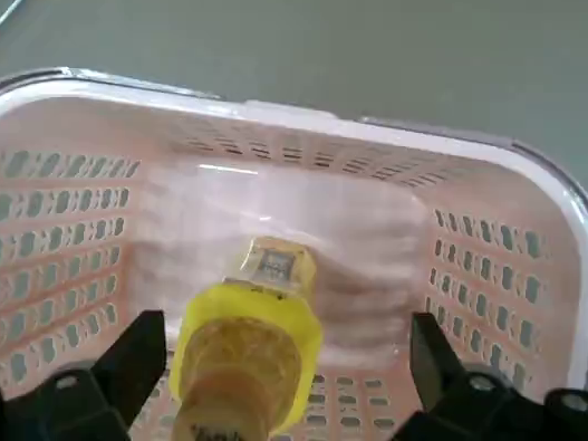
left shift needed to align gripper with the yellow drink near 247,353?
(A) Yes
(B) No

(A)

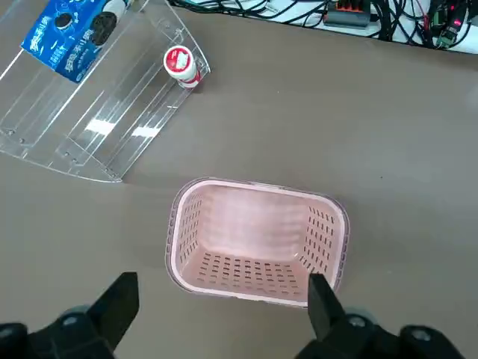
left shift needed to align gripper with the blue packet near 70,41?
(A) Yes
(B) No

(A)

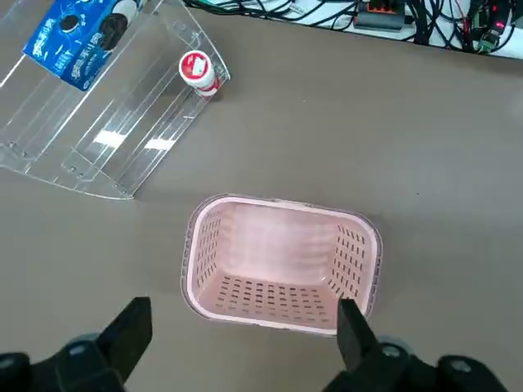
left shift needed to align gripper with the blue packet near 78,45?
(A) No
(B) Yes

(B)

